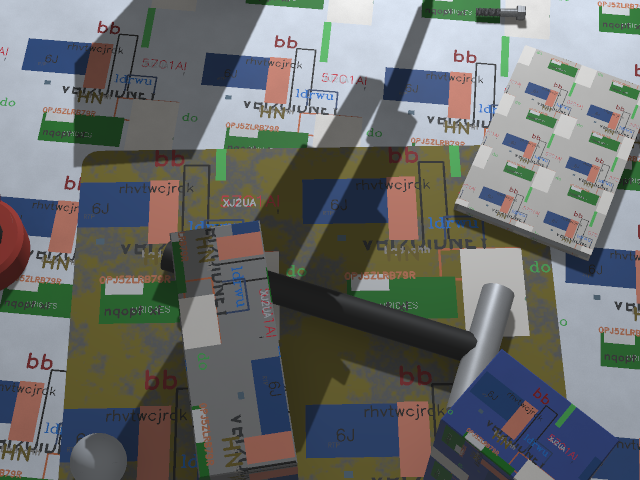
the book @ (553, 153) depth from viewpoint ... 42.1 inches
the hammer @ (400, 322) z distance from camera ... 38.8 inches
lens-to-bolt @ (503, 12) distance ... 44.8 inches
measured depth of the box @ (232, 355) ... 30.1 inches
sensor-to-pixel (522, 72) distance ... 43.5 inches
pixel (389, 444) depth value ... 38.1 inches
